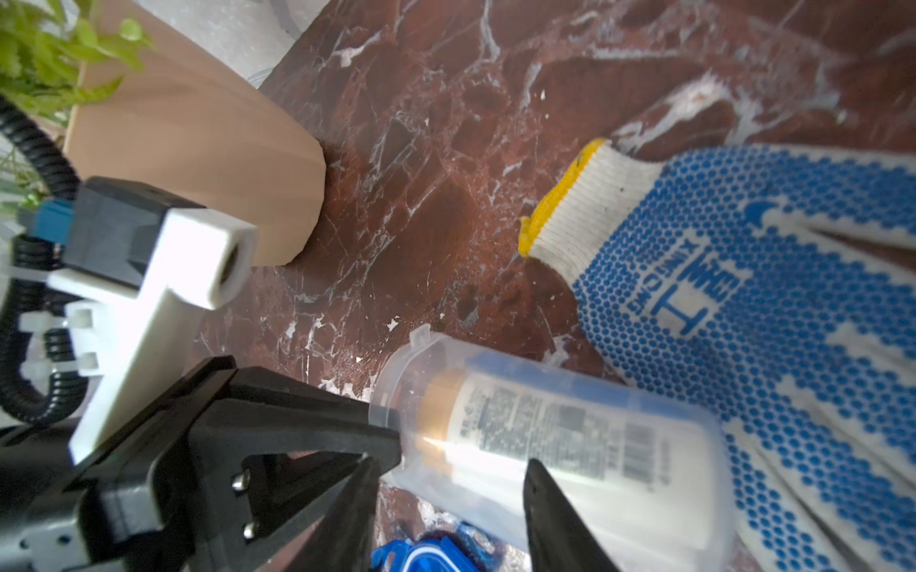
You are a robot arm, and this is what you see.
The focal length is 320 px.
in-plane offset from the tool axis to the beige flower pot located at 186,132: Left: 19.4cm, then up: 7.8cm
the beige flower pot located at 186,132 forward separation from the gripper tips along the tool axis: 19.5cm
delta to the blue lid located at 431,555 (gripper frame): Left: 1.2cm, then down: 15.8cm, then forward: 5.6cm
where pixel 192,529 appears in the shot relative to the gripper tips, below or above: Below
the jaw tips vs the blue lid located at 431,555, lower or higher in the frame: Higher
